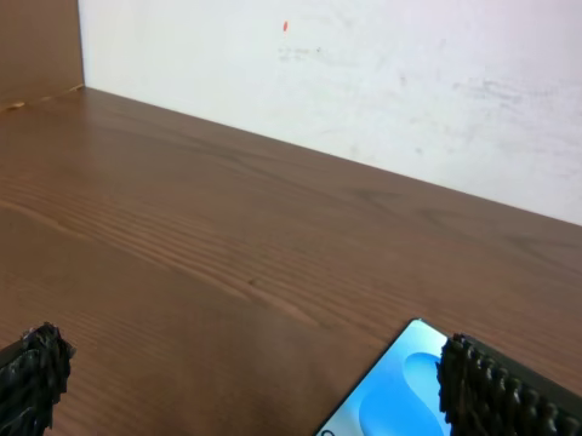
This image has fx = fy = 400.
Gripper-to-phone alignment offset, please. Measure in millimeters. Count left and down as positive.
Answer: -90, +158
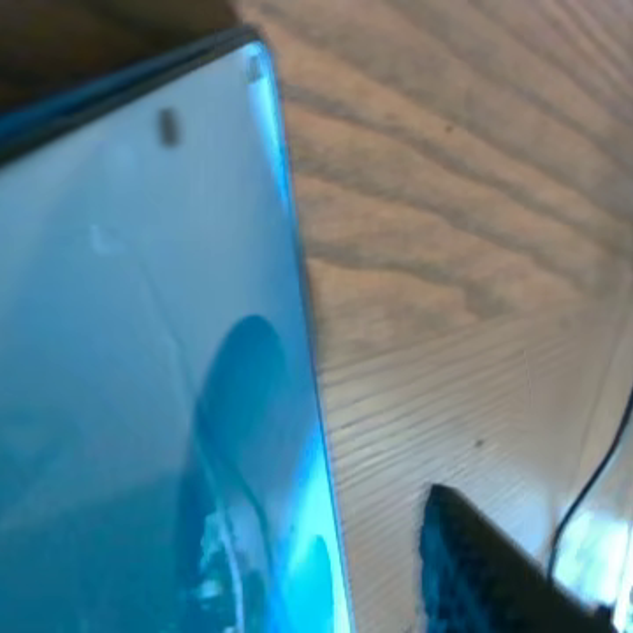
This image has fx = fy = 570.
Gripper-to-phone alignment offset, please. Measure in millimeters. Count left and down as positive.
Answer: +30, -31
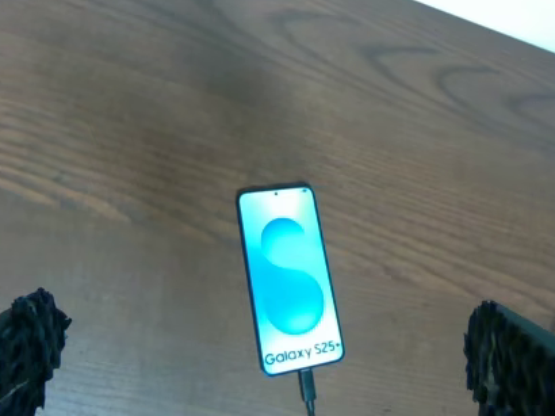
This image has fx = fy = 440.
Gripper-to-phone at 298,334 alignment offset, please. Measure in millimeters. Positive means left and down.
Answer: -29, +217
